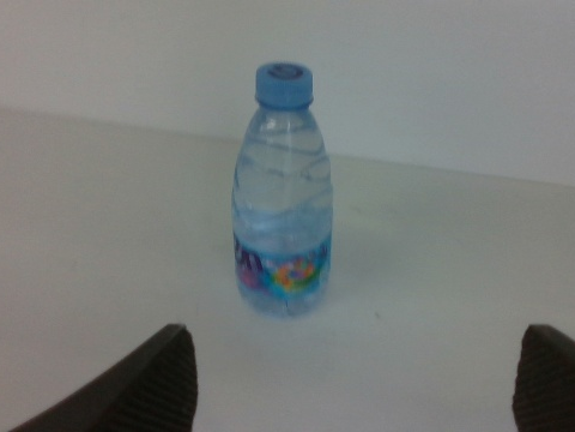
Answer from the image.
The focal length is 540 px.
What move in the gripper's own frame would carry the fingertips to the blue cap?
0.033m left / 0.038m up / 0.209m forward
